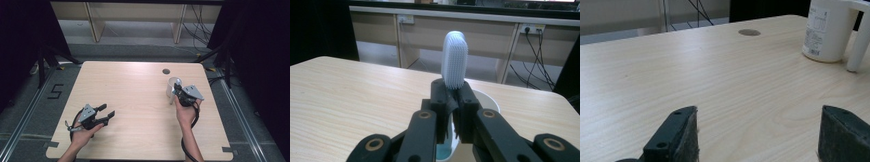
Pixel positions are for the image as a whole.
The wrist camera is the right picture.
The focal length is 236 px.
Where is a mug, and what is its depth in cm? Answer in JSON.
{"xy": [828, 26], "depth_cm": 35.3}
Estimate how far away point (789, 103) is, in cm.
27.6
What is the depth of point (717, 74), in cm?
32.5
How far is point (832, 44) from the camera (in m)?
0.37
